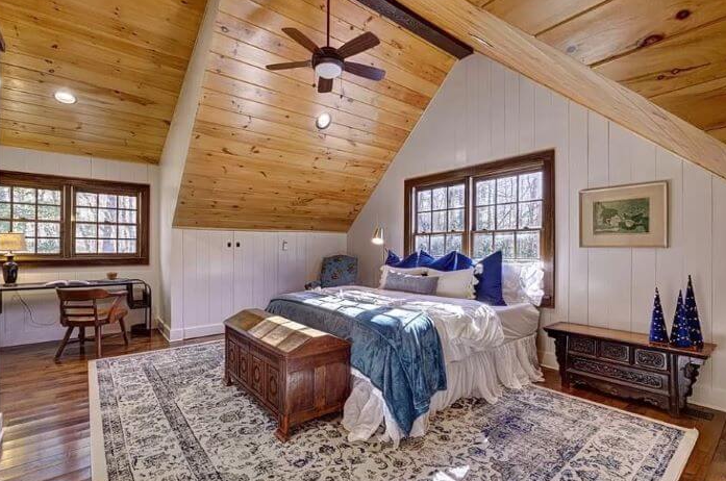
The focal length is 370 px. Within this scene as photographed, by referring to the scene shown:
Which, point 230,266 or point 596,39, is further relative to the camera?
point 230,266

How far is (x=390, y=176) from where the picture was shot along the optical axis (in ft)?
17.6

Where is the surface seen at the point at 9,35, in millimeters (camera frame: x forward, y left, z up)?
(3219, 3086, 1786)

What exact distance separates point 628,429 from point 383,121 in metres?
3.83

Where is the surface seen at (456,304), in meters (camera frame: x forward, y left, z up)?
(3.16, -0.81, -0.56)

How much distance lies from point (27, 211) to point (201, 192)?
7.41ft

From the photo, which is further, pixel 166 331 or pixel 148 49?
pixel 166 331

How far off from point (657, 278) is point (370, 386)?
99.7 inches

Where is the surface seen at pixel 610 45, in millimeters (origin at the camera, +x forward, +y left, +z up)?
(1097, -734, 577)

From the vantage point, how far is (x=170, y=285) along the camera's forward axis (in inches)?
183

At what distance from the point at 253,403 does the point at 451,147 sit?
11.6 feet

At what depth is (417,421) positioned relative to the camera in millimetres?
2292

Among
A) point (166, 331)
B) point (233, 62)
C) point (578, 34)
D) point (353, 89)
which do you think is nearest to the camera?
point (578, 34)

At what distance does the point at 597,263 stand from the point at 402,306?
1.89 meters

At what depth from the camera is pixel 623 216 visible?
10.4ft

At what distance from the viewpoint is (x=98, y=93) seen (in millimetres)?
3968

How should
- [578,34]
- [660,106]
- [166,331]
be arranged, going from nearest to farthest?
[578,34] → [660,106] → [166,331]

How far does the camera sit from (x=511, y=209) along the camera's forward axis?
400 cm

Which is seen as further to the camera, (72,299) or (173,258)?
(173,258)

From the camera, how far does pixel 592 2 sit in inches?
36.4

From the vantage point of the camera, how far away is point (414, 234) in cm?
502

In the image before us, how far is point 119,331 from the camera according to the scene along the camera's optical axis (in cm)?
497

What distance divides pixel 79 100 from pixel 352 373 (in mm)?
4174
